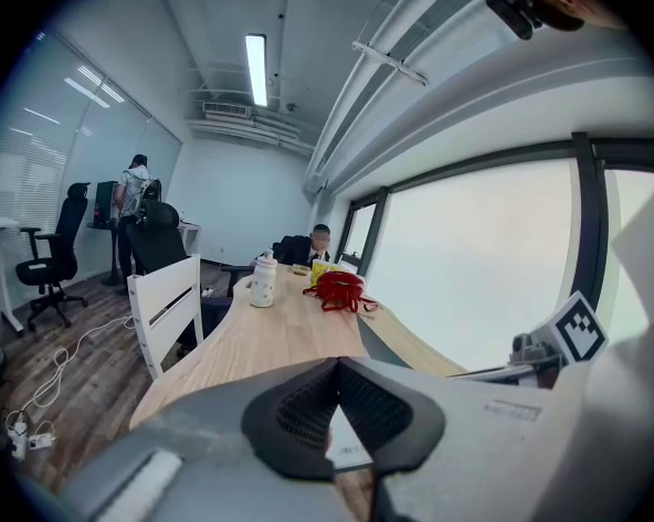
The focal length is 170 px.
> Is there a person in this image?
yes
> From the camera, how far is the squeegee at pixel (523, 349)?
not in frame
